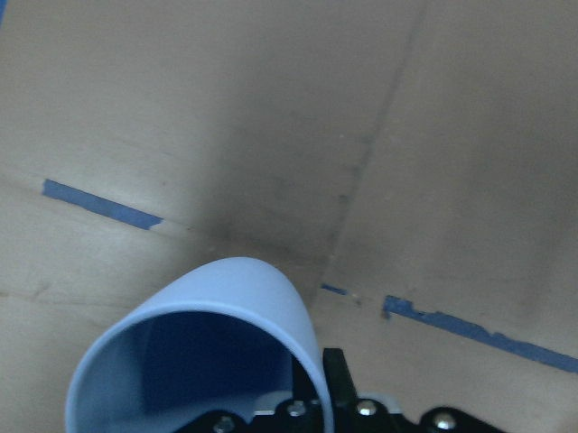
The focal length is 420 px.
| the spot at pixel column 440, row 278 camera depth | 260 millimeters. |
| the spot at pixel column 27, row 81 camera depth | 242 millimeters. |
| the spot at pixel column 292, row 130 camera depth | 248 millimeters. |
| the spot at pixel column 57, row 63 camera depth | 241 millimeters. |
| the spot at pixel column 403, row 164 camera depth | 252 millimeters. |
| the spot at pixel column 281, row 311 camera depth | 147 millimeters. |
